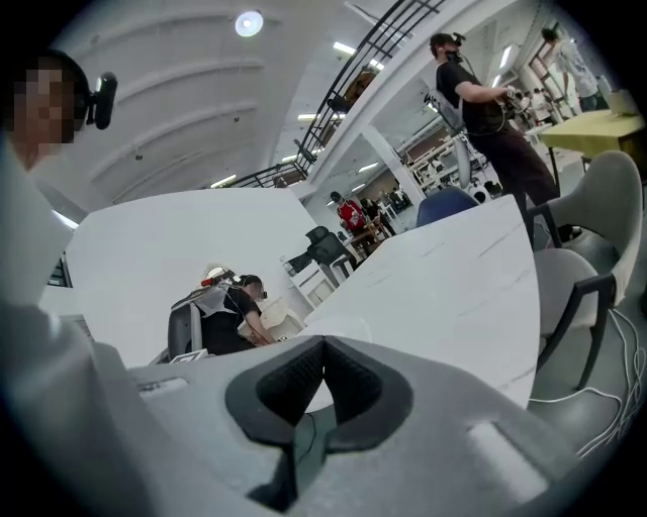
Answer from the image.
Which object lies further away from the lens, the table at pixel 455,284 or the plate at pixel 350,324? -> the plate
Guess how far the point at 344,307 is from the lens. A rough figure will do. -> 0.5 meters
Is it more than 3 meters from the camera to the point at 268,190? -> no
Quick one: the point at 281,182 or the point at 286,284, which is farther out from the camera? -> the point at 281,182
depth of the point at 207,169 relative to the point at 344,250, how much more
A rough figure will do. -> 2.6 meters
